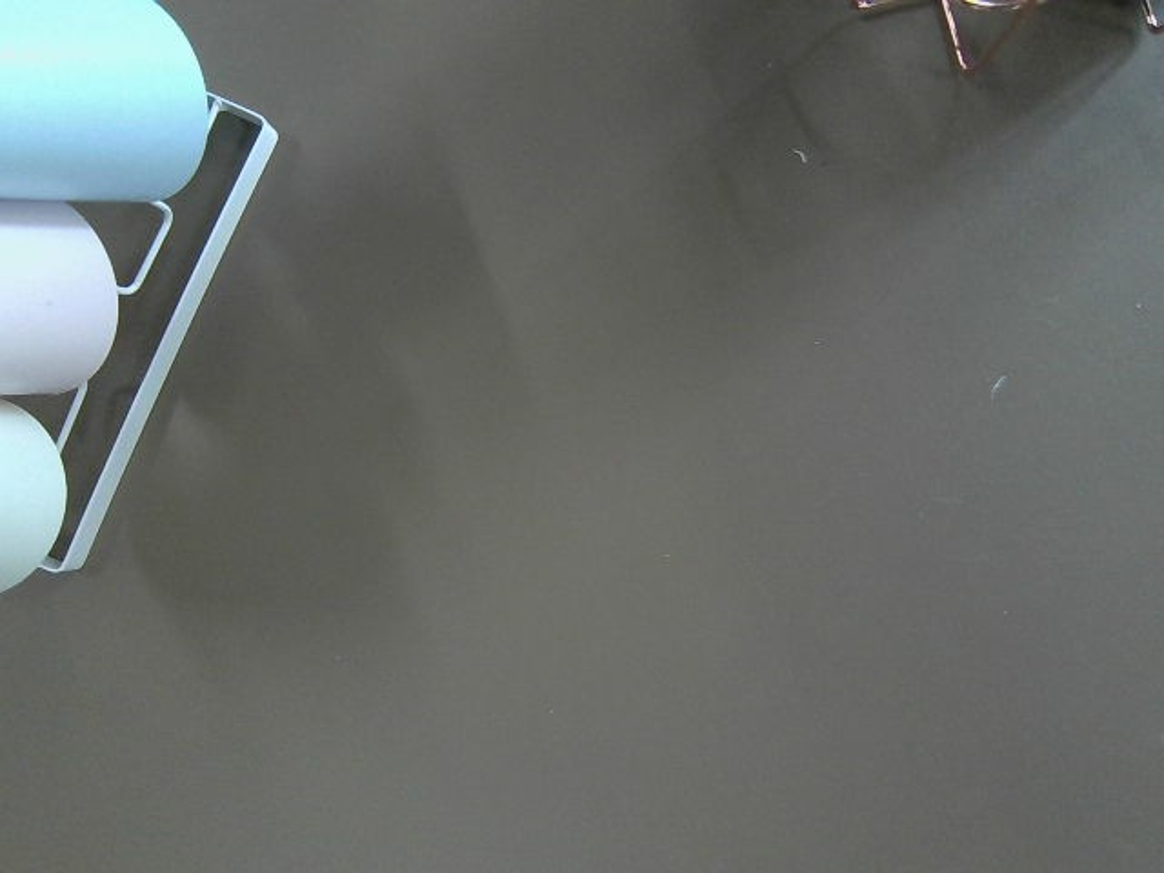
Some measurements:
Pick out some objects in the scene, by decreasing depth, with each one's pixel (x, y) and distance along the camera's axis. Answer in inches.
1. copper wire stand: [966, 60], 15.3 in
2. white metal rack: [73, 553], 15.3 in
3. pastel cup: [33, 486], 11.8 in
4. pastel cup: [59, 288], 11.4 in
5. pastel cup: [100, 99], 10.9 in

